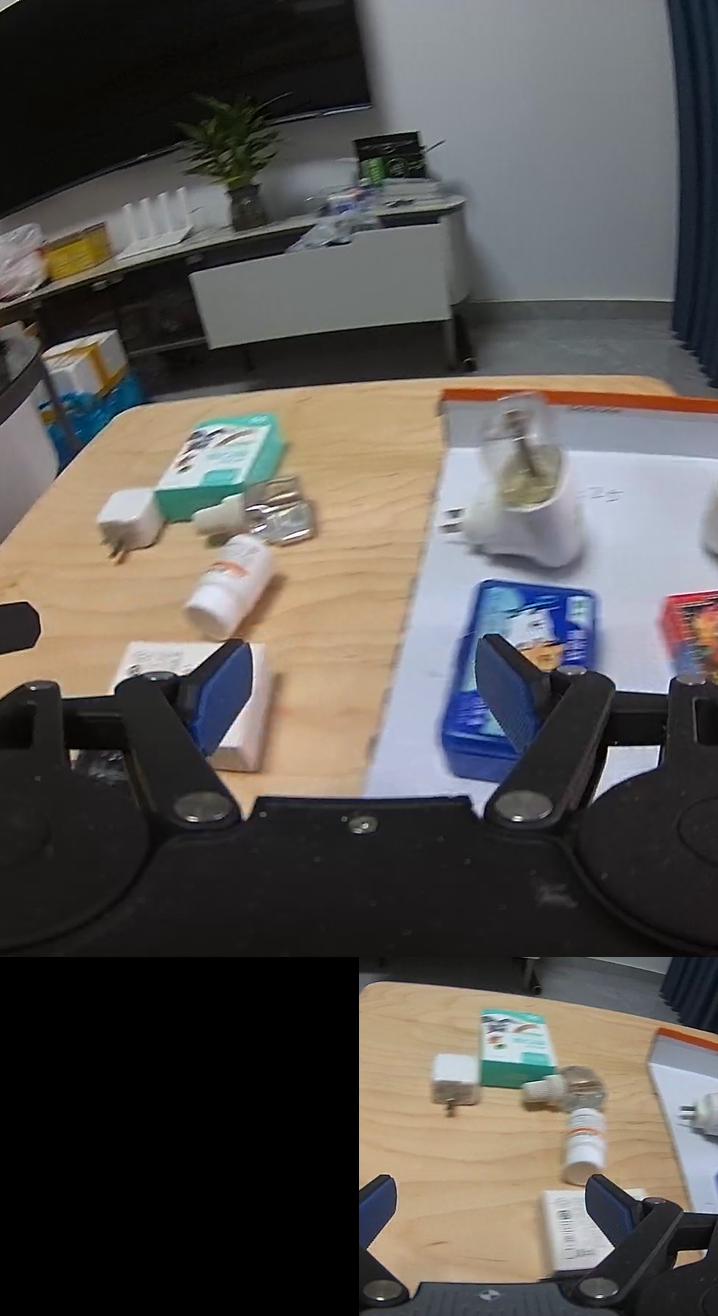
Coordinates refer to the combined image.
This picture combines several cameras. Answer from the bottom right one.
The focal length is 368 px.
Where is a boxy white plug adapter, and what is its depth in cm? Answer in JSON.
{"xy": [455, 1083], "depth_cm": 30.4}
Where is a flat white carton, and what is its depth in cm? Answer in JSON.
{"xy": [572, 1228], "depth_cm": 21.1}
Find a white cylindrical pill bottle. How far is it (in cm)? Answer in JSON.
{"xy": [585, 1145], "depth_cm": 26.1}
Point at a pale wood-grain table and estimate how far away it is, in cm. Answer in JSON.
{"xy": [396, 1135], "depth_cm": 28.5}
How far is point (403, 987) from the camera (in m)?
0.488
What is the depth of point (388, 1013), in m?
0.428
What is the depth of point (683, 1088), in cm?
38.4
